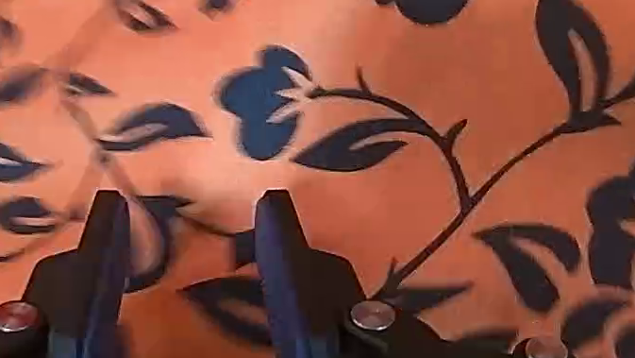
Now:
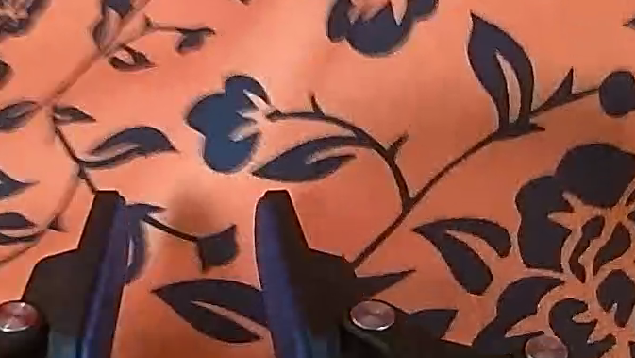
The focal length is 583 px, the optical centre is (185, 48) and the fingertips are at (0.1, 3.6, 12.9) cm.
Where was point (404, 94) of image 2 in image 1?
[464, 73]
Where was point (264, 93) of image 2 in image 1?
[304, 68]
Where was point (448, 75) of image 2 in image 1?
[514, 52]
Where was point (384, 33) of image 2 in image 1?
out of view
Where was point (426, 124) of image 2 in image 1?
[489, 109]
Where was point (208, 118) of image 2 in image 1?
[241, 96]
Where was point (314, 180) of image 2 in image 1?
[358, 171]
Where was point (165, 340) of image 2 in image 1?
[194, 340]
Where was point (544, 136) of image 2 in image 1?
[618, 131]
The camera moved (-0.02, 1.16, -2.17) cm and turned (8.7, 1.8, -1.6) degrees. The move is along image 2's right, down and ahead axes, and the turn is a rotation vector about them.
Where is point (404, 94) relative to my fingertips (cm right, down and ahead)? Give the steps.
Same point in image 1: (464, 73)
Lens distortion: noticeable, but triangulation still works here
Without the rotation = (464, 73) rotated by (-8.7, -1.8, 1.6) degrees = (445, 170)
Parallax in y = 170 - 94 = 76 px
Pixels from centre = 170 - 48 = 122 px
Depth = (focal length * move down - pixels from centre * move ahead) / parallax = (583 * 1.16 - 122 * (-2.17)) / 76 = (676.28 - (-264.74)) / 76 = 941.02 / 76 = 12.4 cm
Right of the camera ≈ 4.9 cm
Down from the camera ≈ 1.0 cm
From the fingertips = (right, down, depth) - fingertips = (4.9, 1.0, 12.4) - (0.1, 3.6, 12.9) = (4.8, -2.6, -0.5) cm
If I closed now, would that point be between the fingertips? no
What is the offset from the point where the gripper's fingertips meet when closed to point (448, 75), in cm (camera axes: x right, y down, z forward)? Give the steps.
Same point in image 1: (514, 52)
Lens distortion: noticeable, but triangulation still works here
Without the rotation = (514, 52) rotated by (-8.7, -1.8, 1.6) degrees = (493, 149)
Parallax in y = 149 - 75 = 74 px
Pixels from centre = 149 - 48 = 101 px
Depth = (focal length * move down - pixels from centre * move ahead) / parallax = (583 * 1.16 - 101 * (-2.17)) / 74 = (676.28 - (-219.17)) / 74 = 895.45 / 74 = 12.1 cm
Right of the camera ≈ 5.9 cm
Down from the camera ≈ 0.6 cm
From the fingertips = (right, down, depth) - fingertips = (5.9, 0.6, 12.1) - (0.1, 3.6, 12.9) = (5.8, -3.0, -0.8) cm
If I closed now, would that point be between the fingertips? no
